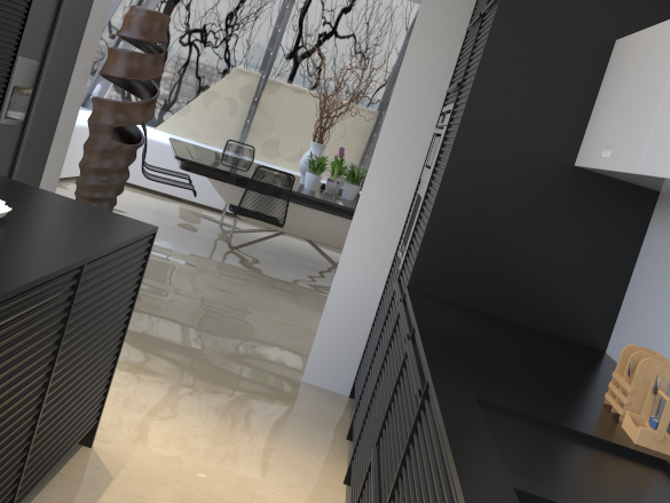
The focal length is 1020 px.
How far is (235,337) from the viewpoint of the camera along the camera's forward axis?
618cm

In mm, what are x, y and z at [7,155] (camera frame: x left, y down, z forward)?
(1944, -567, 5867)

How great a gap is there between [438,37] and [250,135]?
281 inches

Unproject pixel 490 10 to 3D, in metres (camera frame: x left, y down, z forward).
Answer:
(-0.66, -1.03, 4.36)

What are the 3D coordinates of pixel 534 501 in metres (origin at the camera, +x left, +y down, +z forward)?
(-0.36, 0.45, 1.93)

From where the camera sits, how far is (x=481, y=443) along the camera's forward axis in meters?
2.15

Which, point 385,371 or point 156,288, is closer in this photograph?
point 385,371

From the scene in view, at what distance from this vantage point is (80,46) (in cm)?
656

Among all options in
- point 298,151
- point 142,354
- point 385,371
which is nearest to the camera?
point 385,371

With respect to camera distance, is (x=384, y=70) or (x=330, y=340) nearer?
(x=330, y=340)

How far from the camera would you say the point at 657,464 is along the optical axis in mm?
2581

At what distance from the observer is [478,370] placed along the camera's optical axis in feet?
9.59

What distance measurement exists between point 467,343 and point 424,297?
0.74 m

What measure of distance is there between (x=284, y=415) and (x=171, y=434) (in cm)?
90

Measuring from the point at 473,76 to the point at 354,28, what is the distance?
7.95 metres

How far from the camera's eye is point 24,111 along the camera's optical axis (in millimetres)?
5902

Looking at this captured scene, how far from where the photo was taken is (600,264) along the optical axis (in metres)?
4.15

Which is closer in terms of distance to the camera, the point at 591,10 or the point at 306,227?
the point at 591,10

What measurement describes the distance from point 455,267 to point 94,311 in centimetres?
165

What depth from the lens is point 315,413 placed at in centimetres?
516

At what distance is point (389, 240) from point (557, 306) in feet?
5.11

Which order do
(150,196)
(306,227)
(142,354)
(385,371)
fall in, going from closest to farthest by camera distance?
(385,371), (142,354), (306,227), (150,196)

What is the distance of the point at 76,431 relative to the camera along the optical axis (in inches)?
132
